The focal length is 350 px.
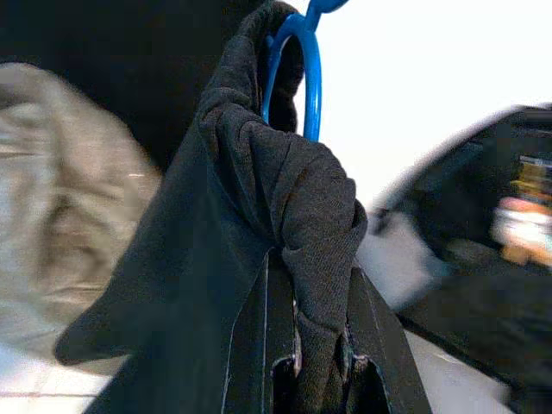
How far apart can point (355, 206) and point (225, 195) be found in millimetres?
51

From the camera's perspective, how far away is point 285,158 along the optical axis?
0.306 feet

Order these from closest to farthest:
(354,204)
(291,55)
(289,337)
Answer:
(289,337), (354,204), (291,55)

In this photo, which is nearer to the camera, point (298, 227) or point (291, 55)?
point (298, 227)

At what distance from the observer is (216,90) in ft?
0.440

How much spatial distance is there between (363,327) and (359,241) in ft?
0.068

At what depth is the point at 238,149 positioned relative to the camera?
0.342 feet

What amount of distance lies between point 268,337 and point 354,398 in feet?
0.066

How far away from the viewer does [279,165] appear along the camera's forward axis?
3.70 inches

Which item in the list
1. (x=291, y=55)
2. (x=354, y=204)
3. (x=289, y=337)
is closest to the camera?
(x=289, y=337)

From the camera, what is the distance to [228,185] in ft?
0.385

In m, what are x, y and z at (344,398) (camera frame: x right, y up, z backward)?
(0.013, -0.037, -0.067)

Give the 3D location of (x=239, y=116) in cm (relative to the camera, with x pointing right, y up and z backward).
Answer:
(-1.2, 2.8, -11.3)

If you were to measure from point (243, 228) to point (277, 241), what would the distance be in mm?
29

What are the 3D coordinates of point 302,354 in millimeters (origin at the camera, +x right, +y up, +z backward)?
(5, -29, -67)

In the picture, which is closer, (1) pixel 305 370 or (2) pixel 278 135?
(1) pixel 305 370

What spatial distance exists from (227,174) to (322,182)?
0.136 ft

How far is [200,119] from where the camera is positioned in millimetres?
123

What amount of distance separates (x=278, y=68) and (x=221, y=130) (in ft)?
0.221

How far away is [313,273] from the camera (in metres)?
0.075

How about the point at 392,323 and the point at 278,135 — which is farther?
the point at 278,135

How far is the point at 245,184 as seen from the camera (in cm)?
10.5

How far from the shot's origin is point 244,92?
14.3cm
